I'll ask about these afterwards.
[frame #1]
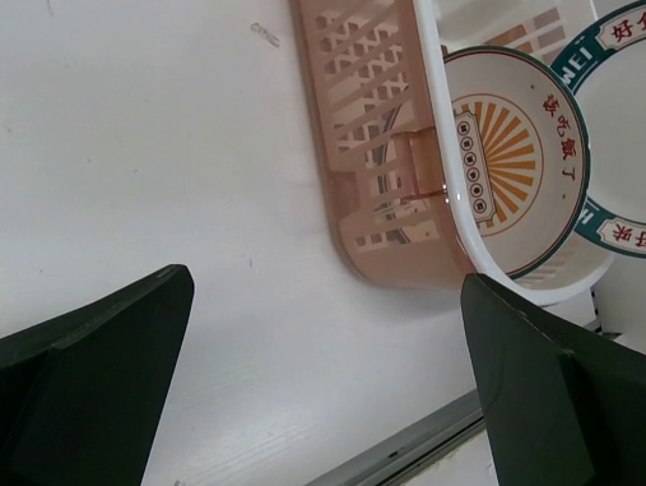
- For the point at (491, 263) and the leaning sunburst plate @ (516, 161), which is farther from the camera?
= leaning sunburst plate @ (516, 161)
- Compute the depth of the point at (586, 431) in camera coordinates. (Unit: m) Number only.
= 0.072
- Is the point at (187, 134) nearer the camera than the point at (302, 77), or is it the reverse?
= point at (187, 134)
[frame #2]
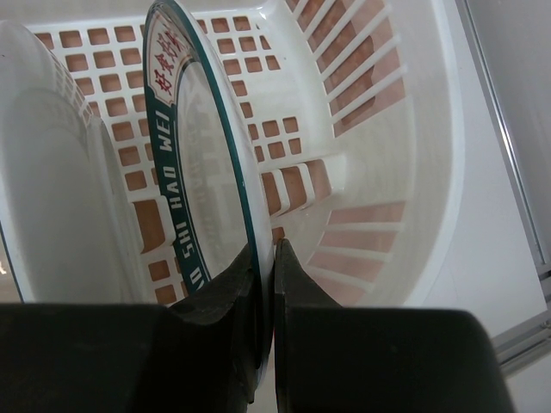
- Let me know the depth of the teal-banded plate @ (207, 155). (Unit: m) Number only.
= 0.198
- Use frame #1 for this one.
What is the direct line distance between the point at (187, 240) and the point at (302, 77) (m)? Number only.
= 0.195
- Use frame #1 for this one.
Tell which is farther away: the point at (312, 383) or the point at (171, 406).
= point at (312, 383)
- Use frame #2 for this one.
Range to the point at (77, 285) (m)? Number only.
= 0.119
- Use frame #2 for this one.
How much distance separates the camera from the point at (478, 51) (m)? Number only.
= 0.443
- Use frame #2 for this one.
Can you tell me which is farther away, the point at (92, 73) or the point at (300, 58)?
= point at (300, 58)
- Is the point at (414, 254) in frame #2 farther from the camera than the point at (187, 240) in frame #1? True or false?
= False
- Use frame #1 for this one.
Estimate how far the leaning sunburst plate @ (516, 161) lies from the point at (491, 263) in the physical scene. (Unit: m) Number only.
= 0.117
